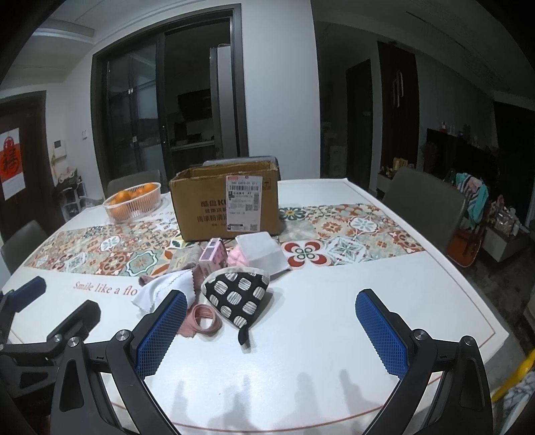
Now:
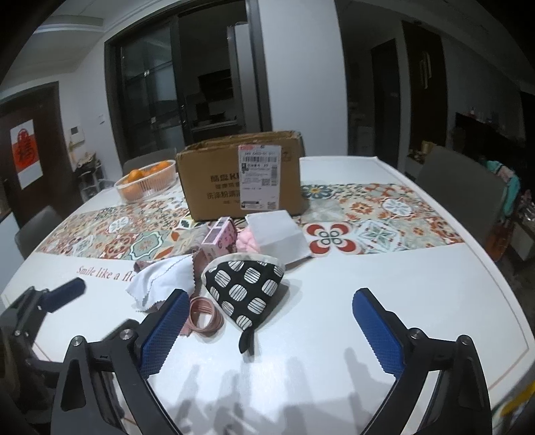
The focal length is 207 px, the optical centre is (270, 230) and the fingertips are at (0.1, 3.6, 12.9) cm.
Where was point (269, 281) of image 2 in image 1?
[258, 288]
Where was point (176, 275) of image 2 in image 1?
[179, 286]
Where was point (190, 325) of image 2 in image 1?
[195, 327]
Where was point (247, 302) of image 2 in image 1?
[242, 305]
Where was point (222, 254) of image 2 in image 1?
[217, 268]
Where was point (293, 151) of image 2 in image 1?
[272, 181]
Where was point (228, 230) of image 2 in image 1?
[219, 249]
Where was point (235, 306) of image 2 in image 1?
[232, 309]
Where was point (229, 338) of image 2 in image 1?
[228, 336]
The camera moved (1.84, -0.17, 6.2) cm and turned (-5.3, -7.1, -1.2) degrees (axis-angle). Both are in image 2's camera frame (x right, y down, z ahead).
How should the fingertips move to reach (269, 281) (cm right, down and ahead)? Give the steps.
Match in image 1: (258, 288)
Lens distortion: small
Corrected for the turn = (258, 288) rotated by (5.3, 7.1, 1.2) degrees = (283, 268)
Shift in x = 283 - 269 = 14 px
Pixels from centre = 283 - 270 = 13 px
Depth = (focal length * move right - pixels from centre * move ahead) / shift = (207 * 1.84 - 13 * 6.2) / 14 = (380.88 - 80.6) / 14 = 300.28 / 14 = 21.4 cm
Right of the camera = (x - centre x) * depth / focal length = (269 - 270) * 21.4 / 207 = -0.1 cm
Down from the camera = (y - centre y) * depth / focal length = (281 - 230) * 21.4 / 207 = 5.3 cm
From the fingertips = (right, down, depth) - fingertips = (-0.1, 5.3, 21.4) - (0.1, 3.6, 12.9) = (-0.2, 1.7, 8.5) cm
Would closing now pinch that exact spot? no
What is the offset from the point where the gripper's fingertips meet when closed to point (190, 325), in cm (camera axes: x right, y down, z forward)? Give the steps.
Match in image 1: (195, 327)
Lens distortion: large, but it mostly cancels out here
Corrected for the turn = (195, 327) rotated by (5.3, 7.1, 1.2) degrees = (223, 300)
Shift in x = 223 - 190 = 33 px
Pixels from centre = 223 - 270 = -47 px
Depth = (focal length * move right - pixels from centre * move ahead) / shift = (207 * 1.84 - (-47) * 6.2) / 33 = (380.88 - (-291.4)) / 33 = 672.28 / 33 = 20.4 cm
Right of the camera ≈ -9.0 cm
Down from the camera ≈ 10.7 cm
From the fingertips = (right, down, depth) - fingertips = (-9.0, 10.7, 20.4) - (0.1, 3.6, 12.9) = (-9.1, 7.1, 7.5) cm
Would closing now pinch that exact spot? no
